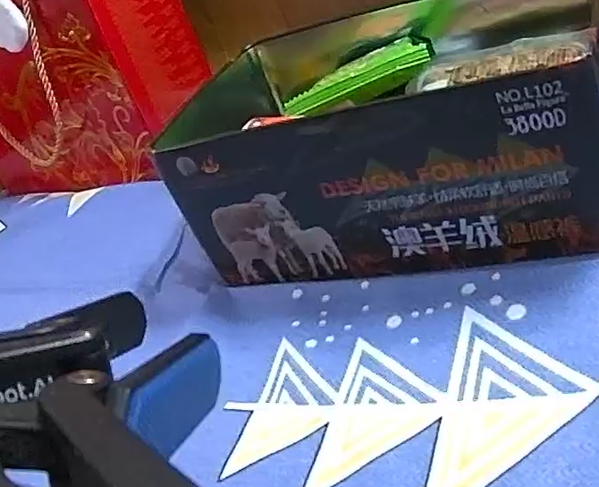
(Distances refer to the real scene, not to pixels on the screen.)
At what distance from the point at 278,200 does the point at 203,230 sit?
0.051m

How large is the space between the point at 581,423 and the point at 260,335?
0.496 feet

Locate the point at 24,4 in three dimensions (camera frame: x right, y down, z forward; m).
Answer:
(-0.206, -0.166, 0.435)

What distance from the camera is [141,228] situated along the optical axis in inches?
17.14

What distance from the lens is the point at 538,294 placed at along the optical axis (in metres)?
0.247

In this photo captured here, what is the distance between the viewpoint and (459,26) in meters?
0.340

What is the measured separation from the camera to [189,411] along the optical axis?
119mm

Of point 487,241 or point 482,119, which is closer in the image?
point 482,119

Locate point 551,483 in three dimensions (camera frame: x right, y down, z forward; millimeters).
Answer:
(75, 77, 187)

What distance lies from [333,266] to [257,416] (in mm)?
81

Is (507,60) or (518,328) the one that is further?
(507,60)

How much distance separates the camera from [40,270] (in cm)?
45.3

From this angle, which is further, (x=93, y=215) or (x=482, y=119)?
(x=93, y=215)

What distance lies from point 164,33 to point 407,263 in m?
0.306

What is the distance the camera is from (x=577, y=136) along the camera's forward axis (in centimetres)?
22.2

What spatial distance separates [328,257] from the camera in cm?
30.6

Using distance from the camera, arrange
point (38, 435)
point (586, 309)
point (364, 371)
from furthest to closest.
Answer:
point (364, 371), point (586, 309), point (38, 435)

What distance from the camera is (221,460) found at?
255 millimetres

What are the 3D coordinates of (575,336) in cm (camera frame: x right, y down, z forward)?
(9.8, 3.5, 22.5)

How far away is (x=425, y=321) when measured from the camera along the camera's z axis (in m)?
0.266

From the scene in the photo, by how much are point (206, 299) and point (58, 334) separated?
0.583 feet

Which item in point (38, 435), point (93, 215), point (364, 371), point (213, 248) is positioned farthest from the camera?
point (93, 215)

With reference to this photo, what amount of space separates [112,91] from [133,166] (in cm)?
6.7
